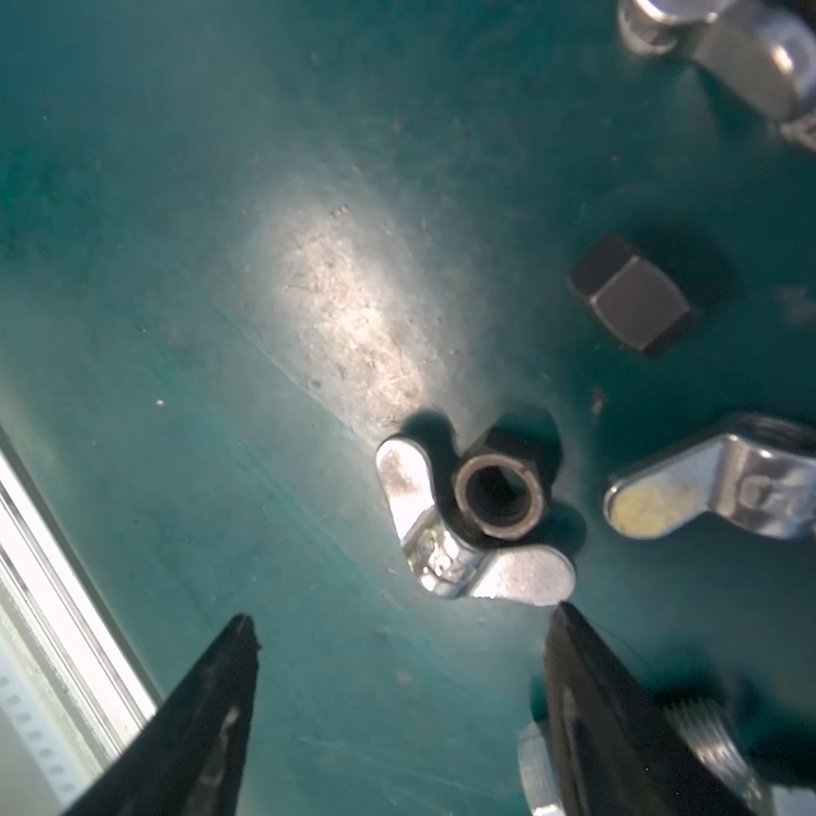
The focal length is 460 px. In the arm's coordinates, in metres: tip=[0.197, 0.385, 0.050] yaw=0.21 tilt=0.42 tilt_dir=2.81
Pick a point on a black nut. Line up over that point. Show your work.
Black nut: at (496, 495)
Going straight down, the gripper lands at: (418, 575)
Error right in the image ≈ 0.018 m
Error up in the image ≈ 0.021 m
Image right, in the arm's axes = (cos(yaw), sin(yaw)) = (cos(0.21), sin(0.21)) = (0.978, 0.208)
Image up, in the arm's axes = (-sin(yaw), cos(yaw)) = (-0.208, 0.978)
Move = error right × image right + error up × image up = 0.018 × (0.978, 0.208) + 0.021 × (-0.208, 0.978) = (0.013, 0.024) m
Goal = tip + move = (0.197, 0.385) + (0.013, 0.024) = (0.210, 0.409) m
Distance to move = √(0.013² + 0.024²) = 0.027 m
Already lined up (within 0.02 m)? 0.027 ≥ 0.02, so no
